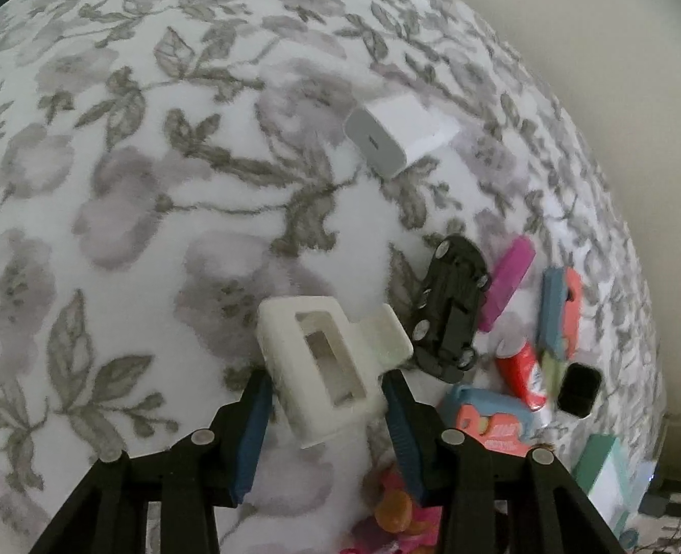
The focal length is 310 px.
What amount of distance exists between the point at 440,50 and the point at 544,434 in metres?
0.340

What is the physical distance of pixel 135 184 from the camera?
0.397ft

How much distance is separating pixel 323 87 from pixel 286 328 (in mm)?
148

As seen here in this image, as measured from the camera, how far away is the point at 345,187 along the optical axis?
158 mm

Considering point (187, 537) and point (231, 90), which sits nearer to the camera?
point (187, 537)

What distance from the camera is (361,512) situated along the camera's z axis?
127 mm

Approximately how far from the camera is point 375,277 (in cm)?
15.4

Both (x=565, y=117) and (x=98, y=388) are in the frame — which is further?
(x=565, y=117)

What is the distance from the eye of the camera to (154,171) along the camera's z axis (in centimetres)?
12.5

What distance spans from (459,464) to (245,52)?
0.747 ft

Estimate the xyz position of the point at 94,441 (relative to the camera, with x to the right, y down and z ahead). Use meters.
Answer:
(-0.109, 0.071, 0.092)

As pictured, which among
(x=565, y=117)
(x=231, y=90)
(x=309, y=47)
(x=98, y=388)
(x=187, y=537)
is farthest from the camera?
(x=565, y=117)

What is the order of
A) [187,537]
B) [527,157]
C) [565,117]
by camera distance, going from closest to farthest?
[187,537], [527,157], [565,117]

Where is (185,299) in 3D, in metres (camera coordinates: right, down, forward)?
(-0.066, 0.009, 0.121)

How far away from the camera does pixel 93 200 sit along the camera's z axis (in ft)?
0.368

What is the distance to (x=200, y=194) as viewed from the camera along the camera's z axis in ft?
0.432

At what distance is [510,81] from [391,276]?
29.9 centimetres

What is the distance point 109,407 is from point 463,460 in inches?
5.35

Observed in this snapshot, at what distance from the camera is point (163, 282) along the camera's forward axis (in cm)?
11.9

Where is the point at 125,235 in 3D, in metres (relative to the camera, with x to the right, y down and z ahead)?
(-0.096, -0.020, 0.116)

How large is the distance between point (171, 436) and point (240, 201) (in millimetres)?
110

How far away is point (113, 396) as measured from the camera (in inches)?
3.98

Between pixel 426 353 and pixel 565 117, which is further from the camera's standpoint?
pixel 565 117
